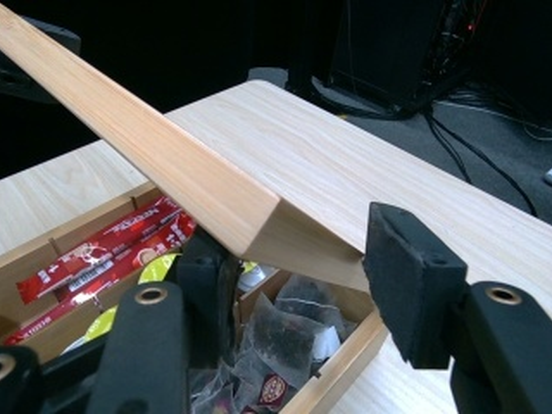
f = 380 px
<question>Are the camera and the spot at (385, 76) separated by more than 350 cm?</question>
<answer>no</answer>
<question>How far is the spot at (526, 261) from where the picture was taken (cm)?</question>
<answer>38.7 cm</answer>
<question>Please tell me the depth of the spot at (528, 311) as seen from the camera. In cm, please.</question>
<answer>6.3 cm</answer>
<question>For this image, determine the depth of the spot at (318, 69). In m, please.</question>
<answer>1.766 m</answer>
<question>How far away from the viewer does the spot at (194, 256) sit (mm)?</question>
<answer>73 mm</answer>
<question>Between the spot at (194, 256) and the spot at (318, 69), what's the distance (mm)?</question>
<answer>1828 mm</answer>
